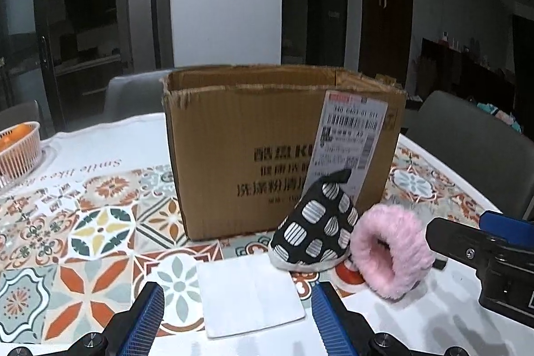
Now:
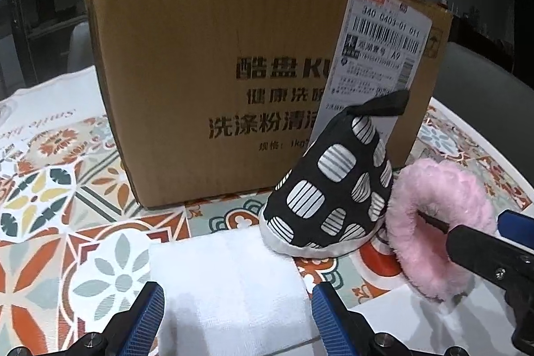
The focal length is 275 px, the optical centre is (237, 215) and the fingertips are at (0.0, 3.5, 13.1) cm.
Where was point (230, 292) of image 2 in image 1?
[249, 291]
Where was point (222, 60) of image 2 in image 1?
[245, 150]
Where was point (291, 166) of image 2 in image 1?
[287, 214]
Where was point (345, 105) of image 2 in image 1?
[323, 172]
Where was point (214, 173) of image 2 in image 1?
[239, 219]
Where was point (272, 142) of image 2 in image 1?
[276, 198]
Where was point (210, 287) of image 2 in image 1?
[236, 289]
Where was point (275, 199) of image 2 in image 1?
[277, 235]
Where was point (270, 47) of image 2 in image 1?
[274, 140]
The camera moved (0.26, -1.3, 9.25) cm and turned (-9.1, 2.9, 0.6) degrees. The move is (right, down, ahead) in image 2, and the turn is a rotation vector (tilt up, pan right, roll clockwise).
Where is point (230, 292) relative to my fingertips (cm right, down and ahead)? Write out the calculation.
In image 1: (249, 291)
Lens distortion: small
Corrected for the turn = (249, 291) rotated by (9.1, -2.9, -0.6) degrees = (235, 245)
Disparity in y = 245 - 292 = -47 px
Pixels from centre = 245 - 215 = 30 px
Depth = (focal length · move down - pixels from centre · move ahead) / disparity = (275 · (-1.3) - 30 · 9.25) / (-47) = (-357.5 - 277.5) / (-47) = -635 / (-47) = 13.5 cm
Right of the camera = (x - centre x) · depth / focal length = (230 - 237) · 13.5 / 275 = -0.3 cm
Down from the camera = (y - centre y) · depth / focal length = (292 - 215) · 13.5 / 275 = 3.8 cm
From the fingertips = (right, down, depth) - fingertips = (-0.3, 3.8, 13.5) - (0.0, 3.5, 13.1) = (-0.3, 0.3, 0.4) cm
Between the fingers? yes
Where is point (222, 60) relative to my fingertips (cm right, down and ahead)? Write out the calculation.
In image 1: (245, 150)
Lens distortion: too large to triangulate
Estimated depth ≈ 11.8 cm
Right of the camera ≈ -0.7 cm
Down from the camera ≈ -7.5 cm
From the fingertips = (right, down, depth) - fingertips = (-0.7, -7.5, 11.8) - (0.0, 3.5, 13.1) = (-0.7, -11.0, -1.3) cm
Between the fingers? no
